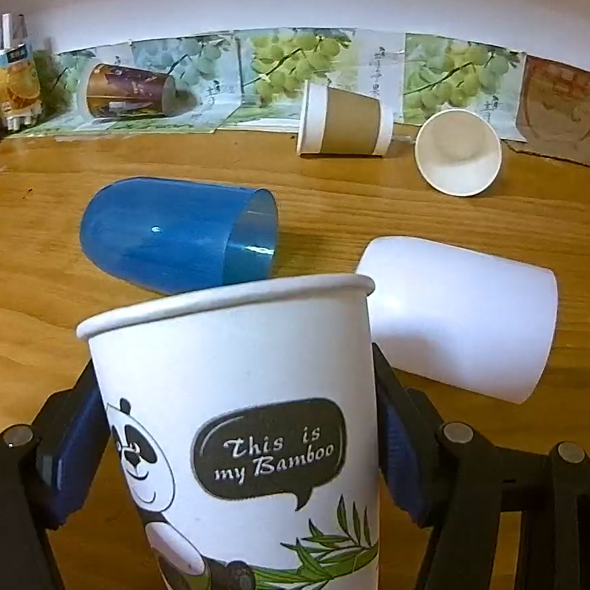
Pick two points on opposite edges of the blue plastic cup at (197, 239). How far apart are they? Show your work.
Physical size ≈ 11.3 cm
Edges: (80, 228), (276, 247)
Size in pixels = √((276 − 80)² + (247 − 228)²) = 197 px
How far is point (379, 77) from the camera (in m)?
0.46
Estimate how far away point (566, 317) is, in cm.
18.8
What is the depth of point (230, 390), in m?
0.07
